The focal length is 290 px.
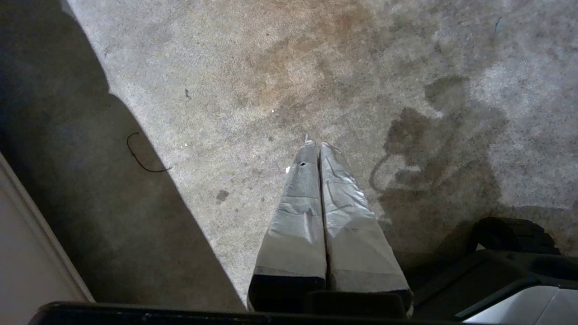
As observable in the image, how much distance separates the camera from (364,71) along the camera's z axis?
0.481m

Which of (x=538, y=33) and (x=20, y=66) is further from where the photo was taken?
(x=20, y=66)

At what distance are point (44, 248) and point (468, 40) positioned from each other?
2.286ft

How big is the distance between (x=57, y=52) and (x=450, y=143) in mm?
696

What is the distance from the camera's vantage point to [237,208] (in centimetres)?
52.8

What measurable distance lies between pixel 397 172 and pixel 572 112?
0.972 ft

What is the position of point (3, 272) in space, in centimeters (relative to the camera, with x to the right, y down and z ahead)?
(-32.4, 12.0, 32.8)

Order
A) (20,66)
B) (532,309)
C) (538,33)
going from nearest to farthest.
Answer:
(532,309), (538,33), (20,66)

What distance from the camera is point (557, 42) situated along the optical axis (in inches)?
18.07

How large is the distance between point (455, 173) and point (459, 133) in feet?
0.226

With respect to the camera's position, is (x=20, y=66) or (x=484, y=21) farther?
(x=20, y=66)

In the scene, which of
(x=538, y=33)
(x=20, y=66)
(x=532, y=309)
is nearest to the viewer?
(x=532, y=309)

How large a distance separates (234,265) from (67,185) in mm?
343

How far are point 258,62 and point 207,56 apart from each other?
0.086 metres

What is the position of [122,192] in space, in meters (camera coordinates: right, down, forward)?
(-0.309, 0.048, 0.534)

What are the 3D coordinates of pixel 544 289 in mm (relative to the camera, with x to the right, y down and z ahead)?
(238, 115, 270)

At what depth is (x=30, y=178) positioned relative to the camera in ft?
1.766

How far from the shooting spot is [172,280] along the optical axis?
55.5cm

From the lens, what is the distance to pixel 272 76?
490mm

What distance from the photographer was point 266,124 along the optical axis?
0.502m

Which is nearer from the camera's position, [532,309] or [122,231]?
[532,309]

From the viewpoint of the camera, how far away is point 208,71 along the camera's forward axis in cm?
49.4

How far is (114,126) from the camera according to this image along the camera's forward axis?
0.516m
